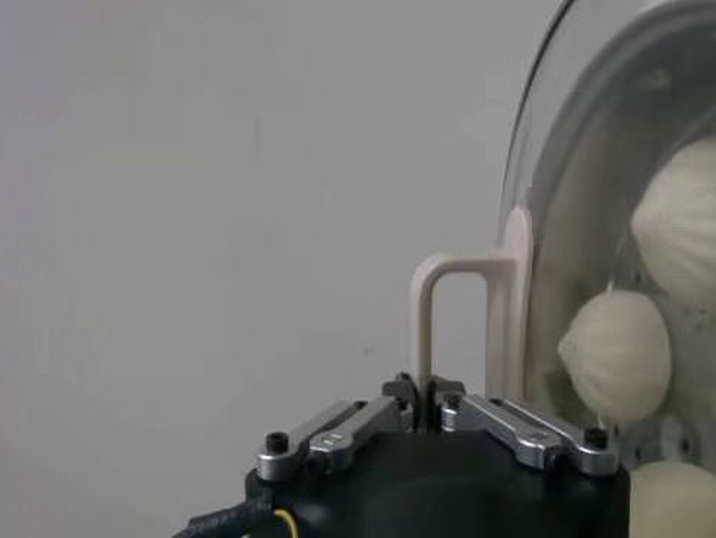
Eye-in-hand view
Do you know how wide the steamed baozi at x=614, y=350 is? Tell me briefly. My estimate is 60 mm.
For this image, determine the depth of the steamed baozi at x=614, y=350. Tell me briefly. I'd say 281 mm.
